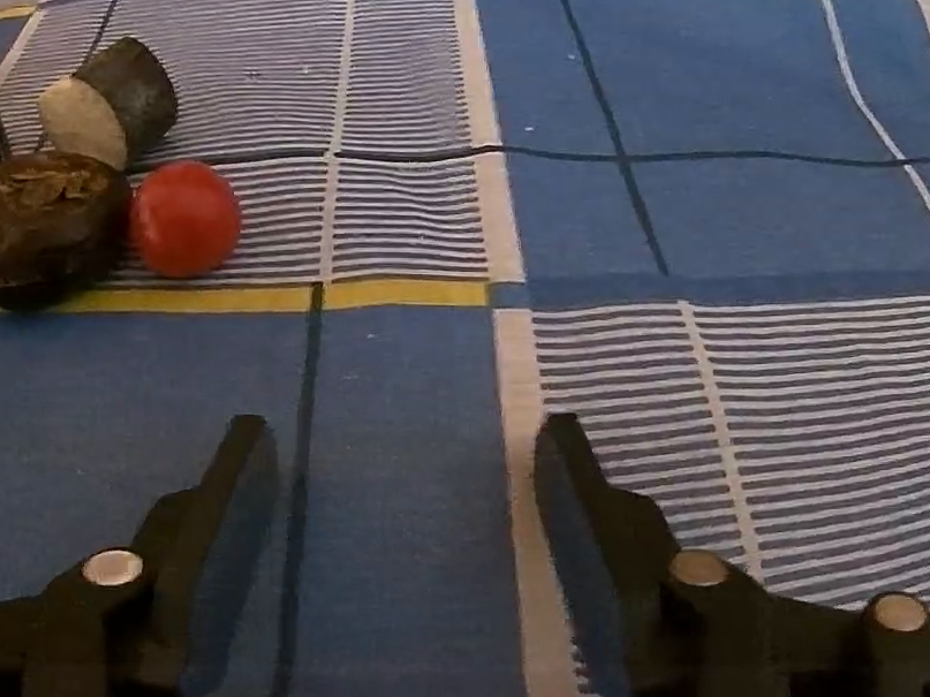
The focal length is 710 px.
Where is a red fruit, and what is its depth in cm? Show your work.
Location: (184, 211)
Edges: (184, 161), (184, 277)
Span in pixels = 277 - 161 = 116 px
Real span ≈ 2.5 cm
Depth = focal length · real span / span in pixels = 710 · 2.5 / 116 = 15.3 cm
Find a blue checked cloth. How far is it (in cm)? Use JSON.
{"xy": [748, 153], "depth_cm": 18.2}
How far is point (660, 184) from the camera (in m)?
0.174
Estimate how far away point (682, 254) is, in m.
0.157
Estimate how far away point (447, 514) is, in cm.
11.8
